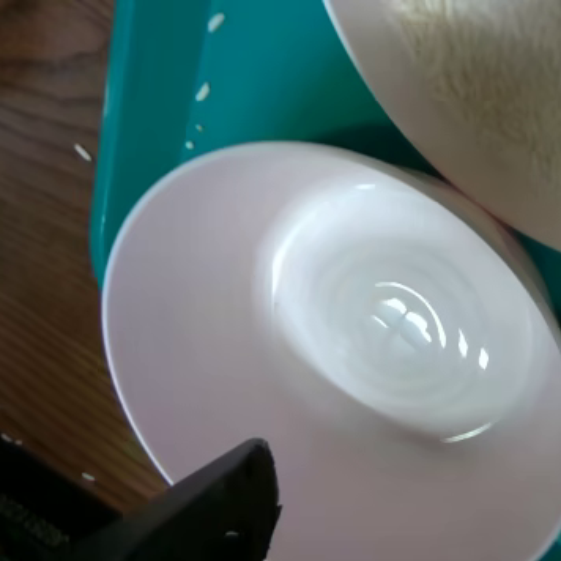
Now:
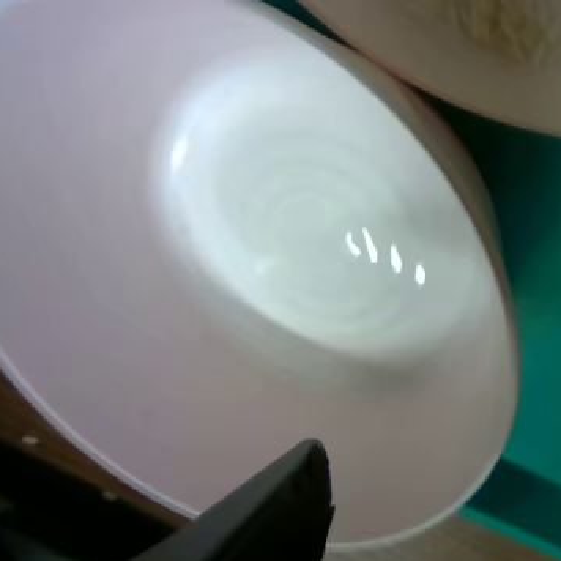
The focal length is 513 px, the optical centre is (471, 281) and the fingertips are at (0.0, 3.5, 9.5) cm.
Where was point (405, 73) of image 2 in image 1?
[496, 211]
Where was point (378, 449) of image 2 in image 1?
[436, 515]
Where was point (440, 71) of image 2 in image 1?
[525, 211]
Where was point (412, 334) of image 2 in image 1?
[470, 412]
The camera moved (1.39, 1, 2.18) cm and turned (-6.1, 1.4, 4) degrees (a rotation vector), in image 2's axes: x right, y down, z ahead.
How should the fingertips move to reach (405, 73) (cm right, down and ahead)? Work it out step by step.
In image 1: (496, 211)
Lens distortion: small
With the camera's turn undone = (496, 211) rotated by (6.1, -1.4, -4) degrees = (477, 153)
Parallax in y = 153 − 73 = 80 px
Pixels from centre = 153 − 281 = -128 px
Depth = (focal length × move down − pixels from centre × move ahead) / parallax = (513 × 1 − (-128) × 2.18) / 80 = (513 − (-279.04)) / 80 = 792.04 / 80 = 9.9 cm
Right of the camera = (x − centre x) × depth / focal length = (405 − 471) × 9.9 / 513 = -1.3 cm
Down from the camera = (y − centre y) × depth / focal length = (73 − 281) × 9.9 / 513 = -4.0 cm
From the fingertips = (right, down, depth) − fingertips = (-1.3, -4.0, 9.9) − (0.0, 3.5, 9.5) = (-1.3, -7.5, 0.4) cm
Would closing now pinch that exact spot? no
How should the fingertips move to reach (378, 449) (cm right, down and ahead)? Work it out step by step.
In image 1: (436, 515)
Lens distortion: small
With the camera's turn undone = (436, 515) rotated by (6.1, -1.4, -4) degrees = (439, 454)
Parallax in x = 439 − 378 = 61 px
Pixels from centre = 439 − 471 = -32 px
Depth = (focal length × move right − pixels from centre × move ahead) / parallax = (513 × 1.39 − (-32) × 2.18) / 61 = (713.07 − (-69.76)) / 61 = 782.83 / 61 = 12.8 cm
Right of the camera = (x − centre x) × depth / focal length = (378 − 471) × 12.8 / 513 = -2.3 cm
Down from the camera = (y − centre y) × depth / focal length = (449 − 281) × 12.8 / 513 = 4.2 cm
From the fingertips = (right, down, depth) − fingertips = (-2.3, 4.2, 12.8) − (0.0, 3.5, 9.5) = (-2.3, 0.7, 3.3) cm
Would closing now pinch that exact spot? no
